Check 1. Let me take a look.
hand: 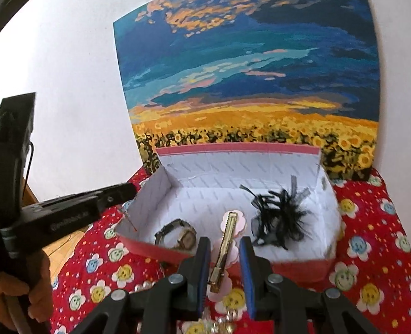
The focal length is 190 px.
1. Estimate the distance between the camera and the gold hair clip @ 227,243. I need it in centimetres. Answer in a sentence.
The gold hair clip @ 227,243 appears at a camera distance of 12.0 cm.
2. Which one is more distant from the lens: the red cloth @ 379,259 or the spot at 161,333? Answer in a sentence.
Checking the red cloth @ 379,259 against the spot at 161,333, the farther from the camera turns out to be the red cloth @ 379,259.
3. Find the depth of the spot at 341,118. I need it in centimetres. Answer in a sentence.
Relative to the camera, the spot at 341,118 sits at a depth of 25.4 cm.
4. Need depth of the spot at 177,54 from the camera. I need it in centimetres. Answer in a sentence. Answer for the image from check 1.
The spot at 177,54 has a depth from the camera of 31.0 cm.
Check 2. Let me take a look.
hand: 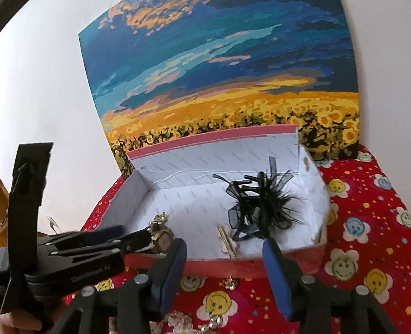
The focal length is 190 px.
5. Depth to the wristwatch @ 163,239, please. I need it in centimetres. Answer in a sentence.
From the lens, the wristwatch @ 163,239 is about 21.8 cm away.
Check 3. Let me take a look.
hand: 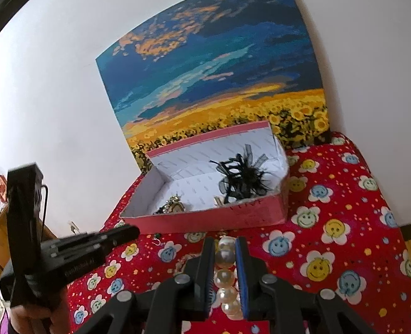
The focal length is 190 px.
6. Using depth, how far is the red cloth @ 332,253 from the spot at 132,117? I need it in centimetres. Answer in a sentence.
The red cloth @ 332,253 and the spot at 132,117 sit about 50.8 cm from each other.
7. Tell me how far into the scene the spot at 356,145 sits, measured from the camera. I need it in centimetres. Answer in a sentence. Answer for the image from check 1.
Relative to the camera, the spot at 356,145 sits at a depth of 25.8 cm.
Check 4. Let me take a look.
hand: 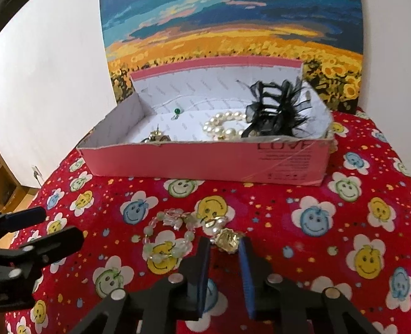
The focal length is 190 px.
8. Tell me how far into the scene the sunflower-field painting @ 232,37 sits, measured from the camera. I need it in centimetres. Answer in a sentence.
The sunflower-field painting @ 232,37 is at a depth of 26.9 cm.
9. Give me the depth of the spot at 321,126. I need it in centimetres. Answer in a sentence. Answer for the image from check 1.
The z-distance from the camera to the spot at 321,126 is 27.5 cm.
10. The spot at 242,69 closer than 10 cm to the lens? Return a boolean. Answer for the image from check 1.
false
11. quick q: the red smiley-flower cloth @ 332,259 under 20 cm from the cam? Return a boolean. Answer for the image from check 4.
true
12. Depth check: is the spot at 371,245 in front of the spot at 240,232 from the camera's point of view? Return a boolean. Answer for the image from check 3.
true
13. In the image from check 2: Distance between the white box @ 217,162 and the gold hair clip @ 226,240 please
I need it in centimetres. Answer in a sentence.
The estimated distance from the gold hair clip @ 226,240 to the white box @ 217,162 is 13.0 cm.
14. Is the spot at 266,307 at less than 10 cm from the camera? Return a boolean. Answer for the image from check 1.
true
